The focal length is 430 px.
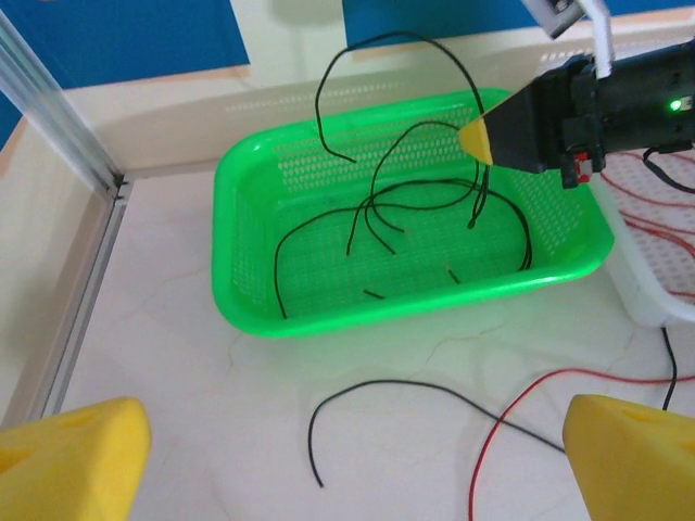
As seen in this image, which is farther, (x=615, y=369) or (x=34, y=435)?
(x=615, y=369)

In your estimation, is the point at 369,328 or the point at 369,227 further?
the point at 369,227

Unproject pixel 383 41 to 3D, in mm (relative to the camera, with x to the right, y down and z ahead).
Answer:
(43, -266, 518)

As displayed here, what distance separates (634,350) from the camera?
1.352 ft

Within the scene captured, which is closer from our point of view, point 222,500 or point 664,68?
point 664,68

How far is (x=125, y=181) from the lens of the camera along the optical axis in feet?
2.14

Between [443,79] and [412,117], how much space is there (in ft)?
0.34

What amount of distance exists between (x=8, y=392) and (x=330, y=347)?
36.6cm

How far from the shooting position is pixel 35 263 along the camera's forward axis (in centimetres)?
52.6

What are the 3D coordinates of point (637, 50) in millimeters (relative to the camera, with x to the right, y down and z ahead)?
(348, -252, 508)

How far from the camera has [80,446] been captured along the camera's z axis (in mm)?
73

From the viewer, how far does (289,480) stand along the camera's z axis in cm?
38.5

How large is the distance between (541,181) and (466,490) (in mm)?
320

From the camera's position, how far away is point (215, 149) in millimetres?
640

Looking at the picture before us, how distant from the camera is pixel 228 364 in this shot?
0.45m

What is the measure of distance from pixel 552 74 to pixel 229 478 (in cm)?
41.6

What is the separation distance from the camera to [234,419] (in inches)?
16.56

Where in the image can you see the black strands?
[424, 185]
